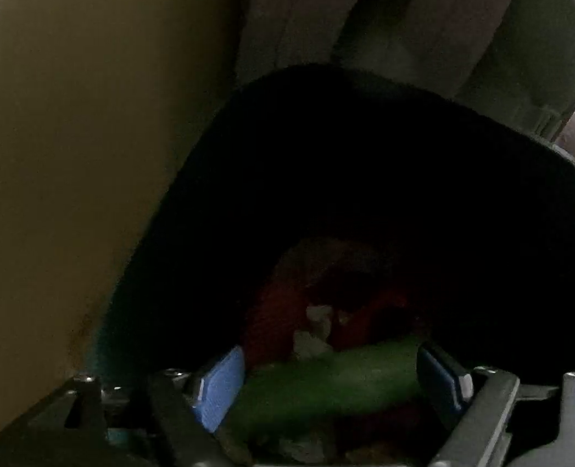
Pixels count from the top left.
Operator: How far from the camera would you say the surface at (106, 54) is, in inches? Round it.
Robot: 11
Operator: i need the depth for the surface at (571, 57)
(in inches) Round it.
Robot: 9
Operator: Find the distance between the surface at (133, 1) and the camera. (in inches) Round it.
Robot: 10
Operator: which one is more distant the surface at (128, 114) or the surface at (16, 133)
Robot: surface at (128, 114)
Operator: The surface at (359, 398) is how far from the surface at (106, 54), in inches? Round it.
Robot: 12
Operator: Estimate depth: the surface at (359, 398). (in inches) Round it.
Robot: 10
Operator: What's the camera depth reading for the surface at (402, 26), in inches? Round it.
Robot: 10
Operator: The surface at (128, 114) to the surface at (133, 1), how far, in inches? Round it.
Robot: 4
